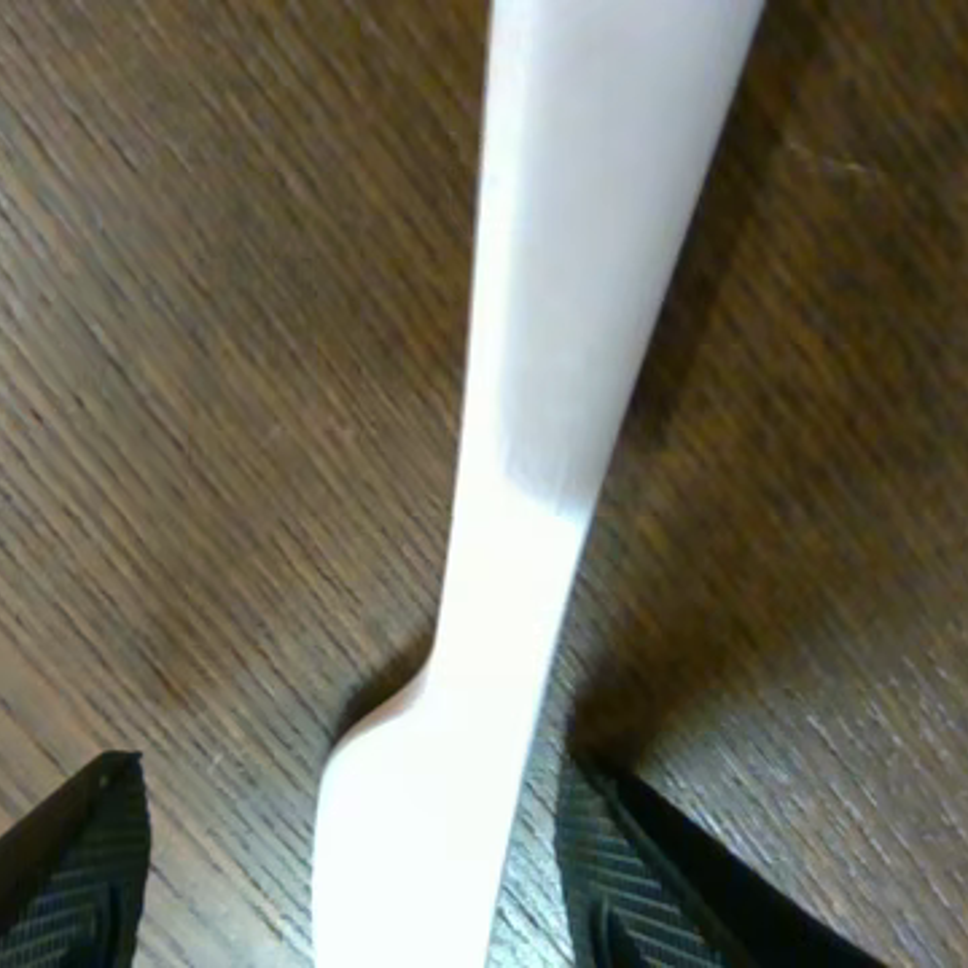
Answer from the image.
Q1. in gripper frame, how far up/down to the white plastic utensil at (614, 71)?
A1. Move the gripper 71 mm up.

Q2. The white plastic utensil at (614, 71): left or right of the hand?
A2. Hmm, right.

